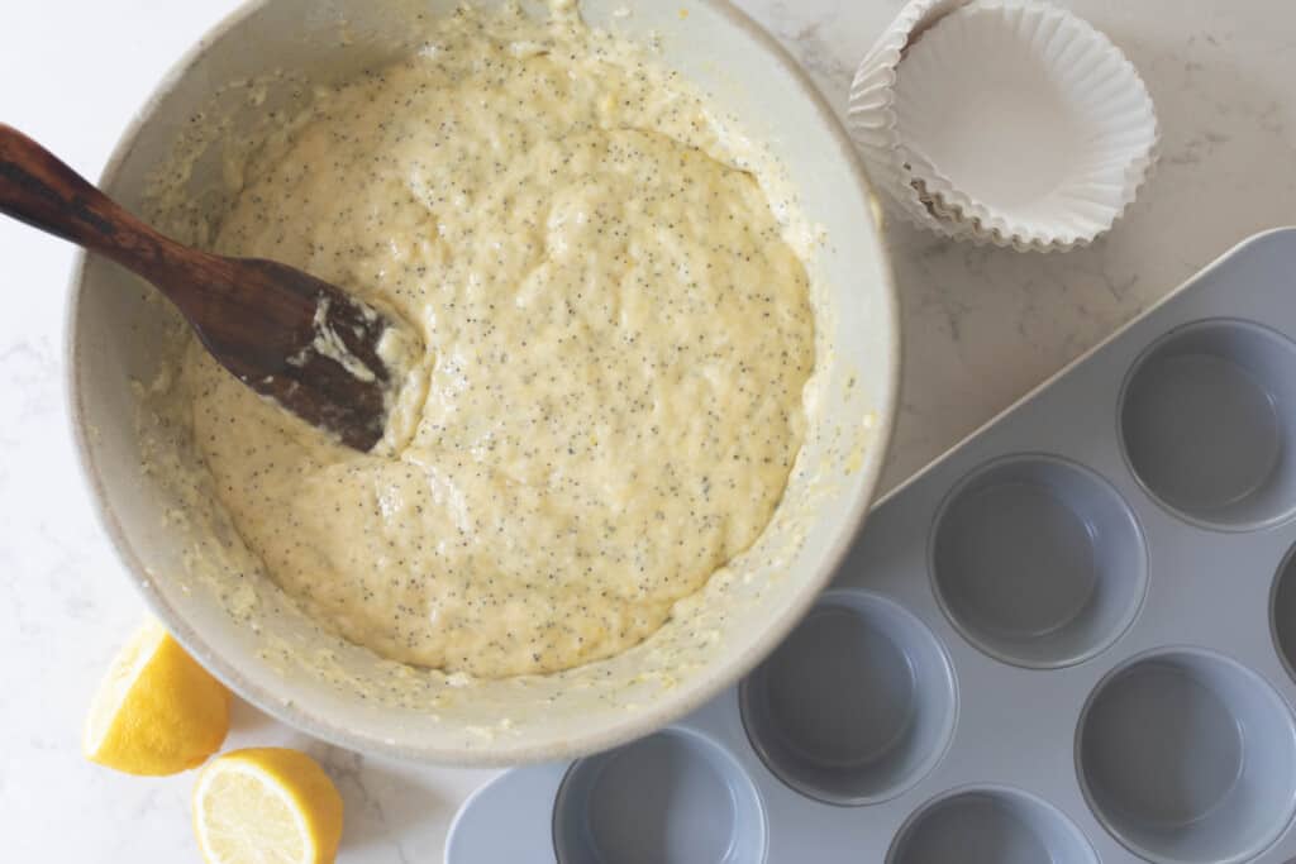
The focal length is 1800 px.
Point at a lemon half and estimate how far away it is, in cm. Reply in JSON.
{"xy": [156, 709], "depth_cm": 58.1}
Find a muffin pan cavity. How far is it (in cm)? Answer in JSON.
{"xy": [853, 702], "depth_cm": 60.9}
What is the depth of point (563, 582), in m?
0.55
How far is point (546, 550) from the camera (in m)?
0.55
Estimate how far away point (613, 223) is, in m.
0.56
